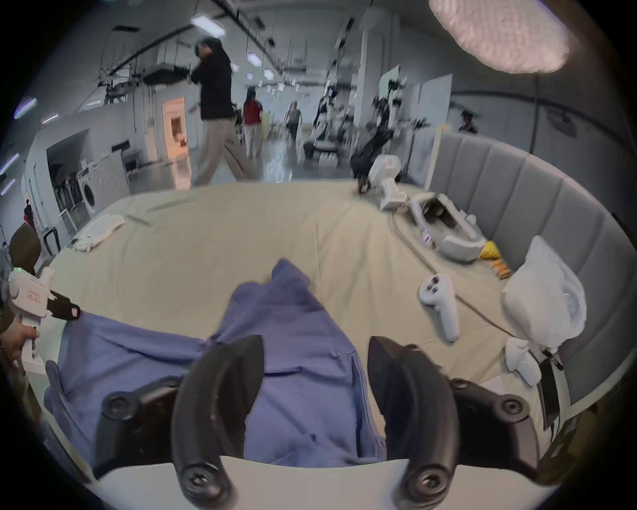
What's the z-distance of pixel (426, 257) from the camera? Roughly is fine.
40 cm.
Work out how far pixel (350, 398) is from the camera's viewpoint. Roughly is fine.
18 cm.
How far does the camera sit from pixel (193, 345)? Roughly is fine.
21 cm.
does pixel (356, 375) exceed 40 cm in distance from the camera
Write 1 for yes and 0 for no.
0
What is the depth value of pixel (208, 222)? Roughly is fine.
47 cm.
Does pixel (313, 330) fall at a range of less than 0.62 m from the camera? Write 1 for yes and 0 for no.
1
